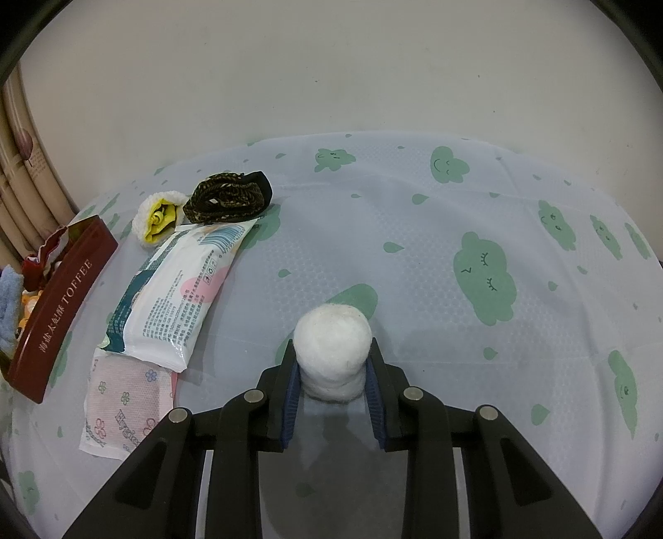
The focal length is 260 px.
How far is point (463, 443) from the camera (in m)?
0.062
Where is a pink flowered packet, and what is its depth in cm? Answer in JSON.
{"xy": [129, 395], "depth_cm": 10.4}
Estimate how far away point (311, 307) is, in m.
0.148
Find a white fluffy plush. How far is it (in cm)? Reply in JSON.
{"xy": [332, 337], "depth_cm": 9.7}
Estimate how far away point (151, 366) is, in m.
0.118
